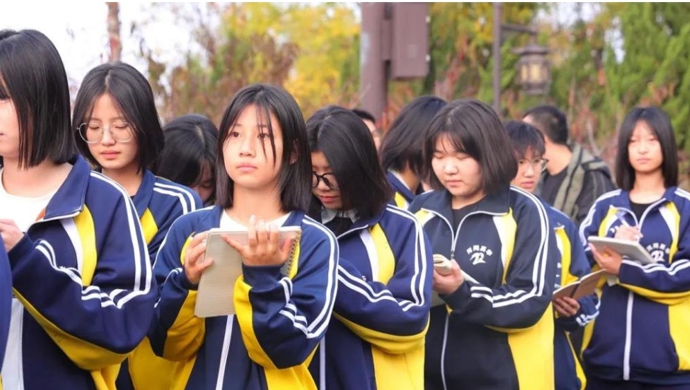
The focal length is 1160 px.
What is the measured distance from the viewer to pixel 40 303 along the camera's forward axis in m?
3.13

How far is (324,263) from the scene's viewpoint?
3607 mm

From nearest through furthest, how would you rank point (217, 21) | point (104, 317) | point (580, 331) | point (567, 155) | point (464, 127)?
point (104, 317) < point (464, 127) < point (580, 331) < point (567, 155) < point (217, 21)

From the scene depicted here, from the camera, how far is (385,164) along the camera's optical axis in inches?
235

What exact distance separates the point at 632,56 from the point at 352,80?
14.6 ft

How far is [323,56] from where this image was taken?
25422mm

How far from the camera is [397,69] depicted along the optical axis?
29.4ft

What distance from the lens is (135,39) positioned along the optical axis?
375 inches

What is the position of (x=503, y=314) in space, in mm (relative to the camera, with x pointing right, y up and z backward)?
(649, -489, -4758)

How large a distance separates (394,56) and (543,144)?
2743mm

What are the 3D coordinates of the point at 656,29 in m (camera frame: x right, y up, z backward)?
(4.79, 2.55, -17.86)

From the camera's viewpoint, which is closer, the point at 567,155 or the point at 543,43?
the point at 567,155

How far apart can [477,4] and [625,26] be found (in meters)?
3.56

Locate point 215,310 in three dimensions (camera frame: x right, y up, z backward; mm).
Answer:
(-383, -341, -3438)

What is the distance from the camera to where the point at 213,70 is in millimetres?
12008

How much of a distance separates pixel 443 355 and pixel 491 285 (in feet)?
1.21

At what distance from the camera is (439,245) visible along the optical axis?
5.09 metres

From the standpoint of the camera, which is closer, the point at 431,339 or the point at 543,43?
the point at 431,339

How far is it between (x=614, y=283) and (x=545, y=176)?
5.89 ft

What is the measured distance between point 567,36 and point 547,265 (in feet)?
65.2

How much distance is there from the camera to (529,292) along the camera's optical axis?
4.85m

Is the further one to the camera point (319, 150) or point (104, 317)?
point (319, 150)

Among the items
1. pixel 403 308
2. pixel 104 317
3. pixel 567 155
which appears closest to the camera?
pixel 104 317
